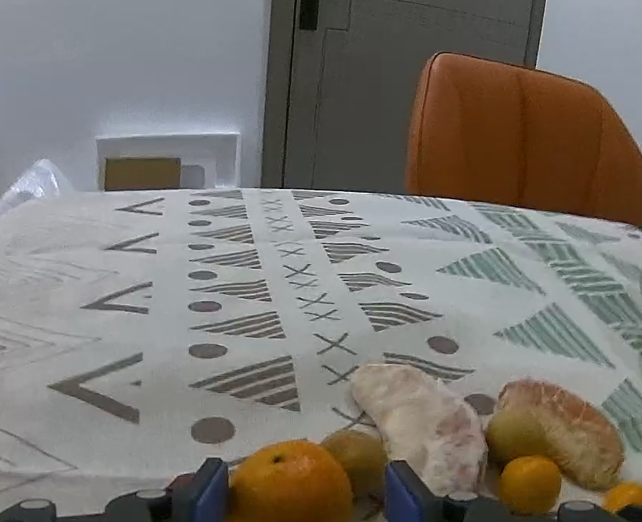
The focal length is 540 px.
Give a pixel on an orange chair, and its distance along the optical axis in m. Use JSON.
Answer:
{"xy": [527, 144], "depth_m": 0.805}

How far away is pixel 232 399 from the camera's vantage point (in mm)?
225

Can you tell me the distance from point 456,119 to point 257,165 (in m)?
1.03

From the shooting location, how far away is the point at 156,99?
1.54 m

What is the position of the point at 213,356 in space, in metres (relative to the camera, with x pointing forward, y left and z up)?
(0.246, 0.051, -0.044)

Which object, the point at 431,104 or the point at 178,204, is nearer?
the point at 178,204

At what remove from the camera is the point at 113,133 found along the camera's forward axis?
1557 millimetres

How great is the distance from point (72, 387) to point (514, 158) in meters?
0.74

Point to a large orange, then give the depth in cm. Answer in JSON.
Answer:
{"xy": [290, 498], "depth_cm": 14.5}

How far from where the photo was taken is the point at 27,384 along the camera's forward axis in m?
0.21

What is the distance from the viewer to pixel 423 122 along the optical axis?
68.7 cm

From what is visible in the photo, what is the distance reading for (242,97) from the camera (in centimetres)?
158.3

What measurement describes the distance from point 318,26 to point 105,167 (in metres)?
0.78

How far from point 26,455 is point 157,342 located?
91 millimetres

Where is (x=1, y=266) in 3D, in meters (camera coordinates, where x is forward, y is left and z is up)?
(0.330, 0.225, 0.004)

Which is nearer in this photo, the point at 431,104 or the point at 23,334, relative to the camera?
the point at 23,334

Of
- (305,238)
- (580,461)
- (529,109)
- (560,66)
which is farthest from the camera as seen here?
(560,66)

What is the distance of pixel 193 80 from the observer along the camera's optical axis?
1.54m

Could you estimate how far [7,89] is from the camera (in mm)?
1433
